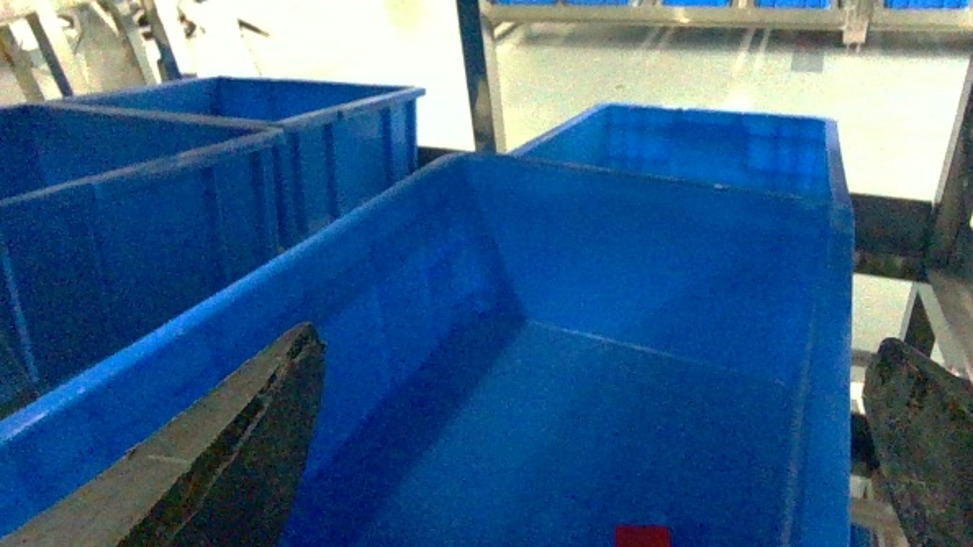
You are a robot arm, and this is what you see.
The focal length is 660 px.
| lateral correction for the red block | right: 4.8cm |
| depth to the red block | 36.7cm |
